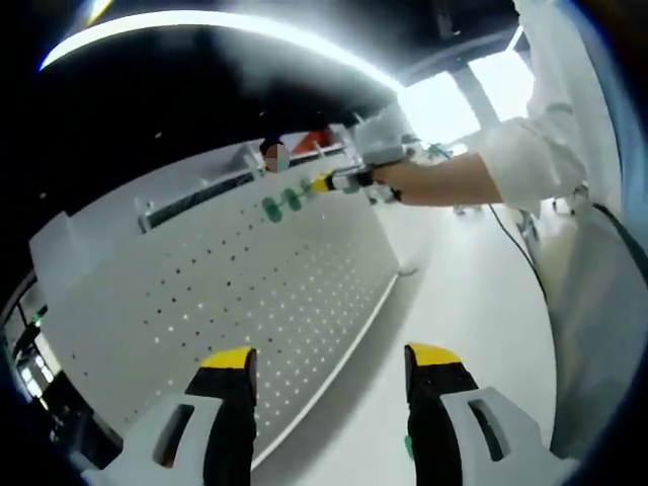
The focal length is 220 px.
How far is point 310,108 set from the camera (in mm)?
3325

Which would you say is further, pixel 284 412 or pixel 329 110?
pixel 329 110

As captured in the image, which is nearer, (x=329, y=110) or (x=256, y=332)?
(x=256, y=332)

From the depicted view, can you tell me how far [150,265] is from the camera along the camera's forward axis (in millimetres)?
196

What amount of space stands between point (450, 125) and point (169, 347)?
5.260m

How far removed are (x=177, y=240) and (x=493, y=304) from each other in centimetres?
51.3

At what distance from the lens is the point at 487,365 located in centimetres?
20.9

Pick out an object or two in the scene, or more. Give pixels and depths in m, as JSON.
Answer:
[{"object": "pale glove", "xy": [383, 136], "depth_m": 0.264}]

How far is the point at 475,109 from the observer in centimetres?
309.4

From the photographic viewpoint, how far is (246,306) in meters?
0.281

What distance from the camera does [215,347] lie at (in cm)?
23.3

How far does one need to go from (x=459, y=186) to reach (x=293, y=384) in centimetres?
38.3

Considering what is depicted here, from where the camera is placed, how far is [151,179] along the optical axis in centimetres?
192.0

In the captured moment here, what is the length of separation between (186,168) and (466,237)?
306.0 centimetres

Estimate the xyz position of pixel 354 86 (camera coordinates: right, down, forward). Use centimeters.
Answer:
(51.3, -305.4, 321.7)

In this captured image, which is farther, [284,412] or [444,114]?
[444,114]

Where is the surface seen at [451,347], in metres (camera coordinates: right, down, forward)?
(0.202, 0.163, 0.283)

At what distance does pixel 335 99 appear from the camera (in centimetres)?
339.6
